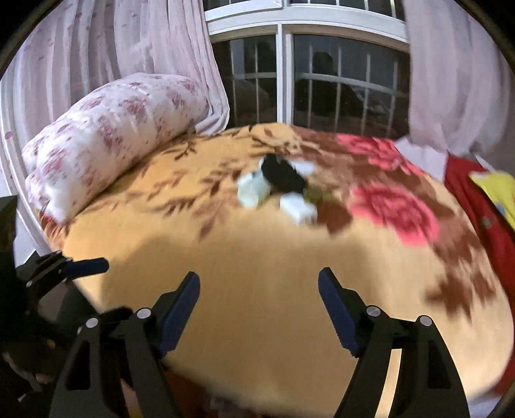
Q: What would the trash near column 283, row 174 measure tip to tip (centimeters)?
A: 8.5cm.
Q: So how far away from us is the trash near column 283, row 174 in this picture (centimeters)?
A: 30.7cm.
